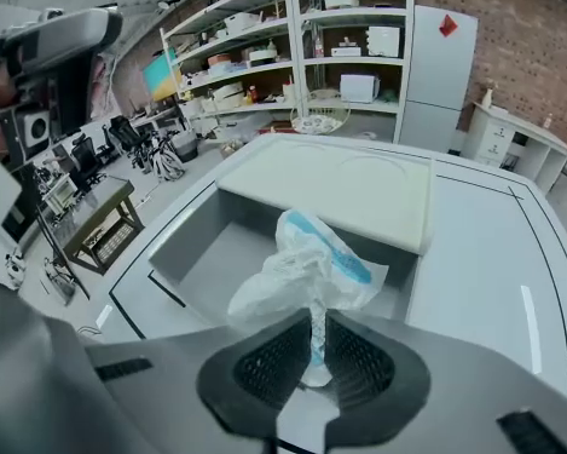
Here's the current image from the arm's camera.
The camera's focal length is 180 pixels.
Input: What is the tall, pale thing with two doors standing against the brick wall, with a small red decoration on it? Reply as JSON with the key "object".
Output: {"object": "refrigerator"}
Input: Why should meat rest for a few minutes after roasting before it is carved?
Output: Resting helps the meat keep more of its juices when it is cut.
Input: What is the Euclidean distance between the spot at (x=335, y=187) and pixel (x=169, y=189)?
Output: 2644 mm
Input: Depth of pixel (x=169, y=189) from the viewer?
Output: 2272 mm
Input: Depth estimate for pixel (x=242, y=58), please.
Output: 1862 mm
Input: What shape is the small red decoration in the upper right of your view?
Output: Roughly a diamond
Input: Less than 70 mm from the camera: is that where the spot at (x=335, y=187) is?
Output: no
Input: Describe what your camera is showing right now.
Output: Your gripper is at a crumpled white and blue plastic item over an open grey compartment in a white table, in a room with shelves and brick walls.
